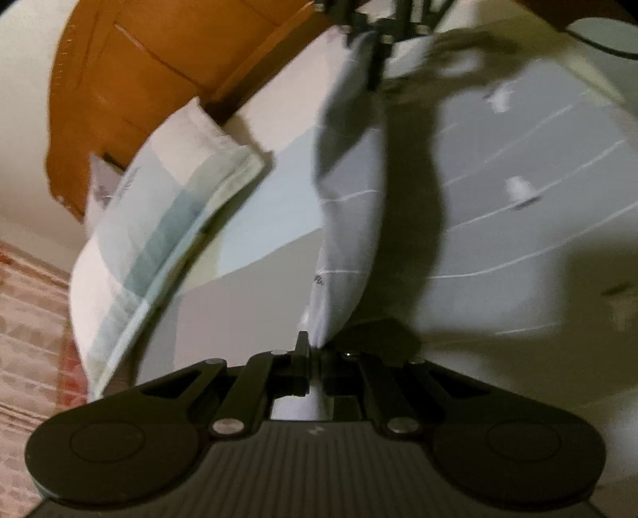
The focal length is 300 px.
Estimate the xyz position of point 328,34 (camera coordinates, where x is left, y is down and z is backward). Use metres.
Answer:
(-0.026, -0.478, -0.467)

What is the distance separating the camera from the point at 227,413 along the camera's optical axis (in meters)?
0.063

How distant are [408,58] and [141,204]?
46.6 centimetres

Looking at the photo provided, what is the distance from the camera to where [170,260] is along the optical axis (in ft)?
1.586

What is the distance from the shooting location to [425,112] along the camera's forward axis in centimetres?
23.6

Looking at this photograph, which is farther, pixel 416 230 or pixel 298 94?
pixel 298 94

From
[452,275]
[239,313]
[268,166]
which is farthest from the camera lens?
[268,166]

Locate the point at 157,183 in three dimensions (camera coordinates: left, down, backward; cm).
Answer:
(26.6, -14.3, -43.5)

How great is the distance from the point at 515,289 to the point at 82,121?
1.222m

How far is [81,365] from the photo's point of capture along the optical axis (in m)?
1.607

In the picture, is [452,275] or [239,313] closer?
[452,275]

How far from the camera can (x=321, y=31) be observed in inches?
19.21

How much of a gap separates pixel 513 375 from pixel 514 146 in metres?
0.160

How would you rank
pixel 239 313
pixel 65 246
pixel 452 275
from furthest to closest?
pixel 65 246, pixel 239 313, pixel 452 275

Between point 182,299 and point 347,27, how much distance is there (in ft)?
1.622

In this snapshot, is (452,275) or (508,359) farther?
(452,275)

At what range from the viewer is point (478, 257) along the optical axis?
174 mm

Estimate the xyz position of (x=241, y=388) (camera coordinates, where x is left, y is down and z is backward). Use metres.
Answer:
(0.021, 0.034, -0.077)

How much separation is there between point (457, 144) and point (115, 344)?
710 mm

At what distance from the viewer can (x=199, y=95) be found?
2.143 ft

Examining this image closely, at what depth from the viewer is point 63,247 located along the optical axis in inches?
69.68

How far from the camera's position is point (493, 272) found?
164 millimetres

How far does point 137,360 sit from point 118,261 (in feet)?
1.004
